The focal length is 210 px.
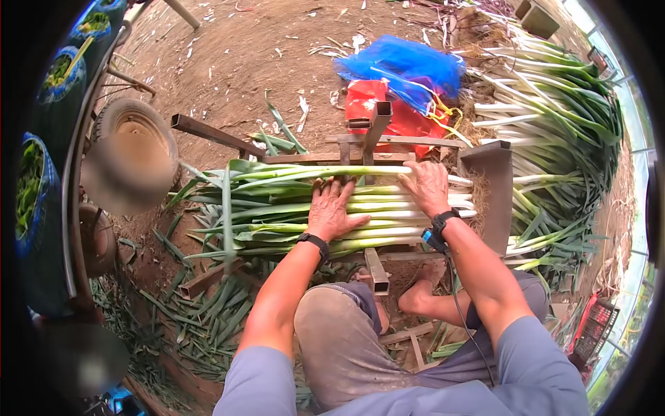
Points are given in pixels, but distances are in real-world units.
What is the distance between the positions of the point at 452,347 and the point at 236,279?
3.098ft

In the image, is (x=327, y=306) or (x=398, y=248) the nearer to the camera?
(x=327, y=306)

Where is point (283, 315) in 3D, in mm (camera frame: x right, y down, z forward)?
(-90, 163, 307)

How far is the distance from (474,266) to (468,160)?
1.094 ft

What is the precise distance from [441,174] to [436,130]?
0.804ft

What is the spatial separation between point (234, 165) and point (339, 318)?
0.472m

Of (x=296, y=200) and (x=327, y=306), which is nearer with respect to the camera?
(x=327, y=306)

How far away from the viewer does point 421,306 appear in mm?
559

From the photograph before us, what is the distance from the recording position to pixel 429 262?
67.3cm

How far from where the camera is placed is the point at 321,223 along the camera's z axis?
1.613 ft

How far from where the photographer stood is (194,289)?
0.325 metres

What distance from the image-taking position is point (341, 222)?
0.502m

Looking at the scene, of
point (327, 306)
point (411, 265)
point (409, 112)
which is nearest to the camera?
point (327, 306)

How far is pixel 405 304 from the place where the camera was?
63.3 centimetres

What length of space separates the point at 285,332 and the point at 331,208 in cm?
30.1

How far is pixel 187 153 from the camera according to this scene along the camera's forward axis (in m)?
0.750

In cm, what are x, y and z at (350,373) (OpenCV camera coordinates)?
(1.9, 26.9, 28.8)

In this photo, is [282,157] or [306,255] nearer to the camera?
[306,255]

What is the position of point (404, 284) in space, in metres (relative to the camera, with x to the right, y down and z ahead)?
(0.234, 0.254, 0.717)

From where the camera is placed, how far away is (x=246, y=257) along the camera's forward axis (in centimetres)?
55.2

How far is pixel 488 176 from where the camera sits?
44.2 centimetres

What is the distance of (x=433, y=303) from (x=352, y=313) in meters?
0.333

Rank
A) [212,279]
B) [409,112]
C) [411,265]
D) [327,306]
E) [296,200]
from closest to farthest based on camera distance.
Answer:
[327,306]
[212,279]
[296,200]
[409,112]
[411,265]
